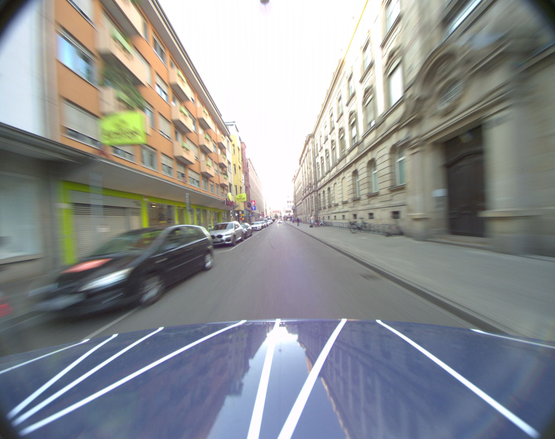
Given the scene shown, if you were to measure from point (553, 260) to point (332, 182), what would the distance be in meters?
22.9

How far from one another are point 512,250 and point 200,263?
8838mm

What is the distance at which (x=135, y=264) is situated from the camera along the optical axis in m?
3.76

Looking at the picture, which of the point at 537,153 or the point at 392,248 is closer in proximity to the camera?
the point at 537,153

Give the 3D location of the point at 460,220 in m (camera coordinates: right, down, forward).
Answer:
(7.33, -0.04, 7.86)

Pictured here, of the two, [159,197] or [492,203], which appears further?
[159,197]

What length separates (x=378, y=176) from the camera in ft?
47.9

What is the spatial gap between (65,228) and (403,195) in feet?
53.4

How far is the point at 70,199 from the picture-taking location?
7470 millimetres

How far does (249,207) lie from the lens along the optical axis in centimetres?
4850

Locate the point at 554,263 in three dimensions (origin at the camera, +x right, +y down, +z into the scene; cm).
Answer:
(695, 105, 491)

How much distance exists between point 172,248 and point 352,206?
18.2 m

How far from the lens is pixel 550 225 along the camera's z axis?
494 cm

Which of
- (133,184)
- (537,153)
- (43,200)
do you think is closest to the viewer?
(537,153)

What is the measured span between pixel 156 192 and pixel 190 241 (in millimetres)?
7008

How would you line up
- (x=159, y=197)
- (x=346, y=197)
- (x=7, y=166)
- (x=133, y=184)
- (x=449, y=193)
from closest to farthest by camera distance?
(x=7, y=166), (x=449, y=193), (x=133, y=184), (x=159, y=197), (x=346, y=197)

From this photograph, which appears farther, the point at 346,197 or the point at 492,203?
the point at 346,197

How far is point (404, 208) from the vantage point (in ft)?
37.6

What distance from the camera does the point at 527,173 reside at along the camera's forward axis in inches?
211

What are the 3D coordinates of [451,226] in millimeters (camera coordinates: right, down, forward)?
(7340, 186, 8255)

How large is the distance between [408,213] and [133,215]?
15.0 meters

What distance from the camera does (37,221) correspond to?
6387 mm

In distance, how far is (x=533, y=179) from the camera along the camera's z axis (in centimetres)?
527
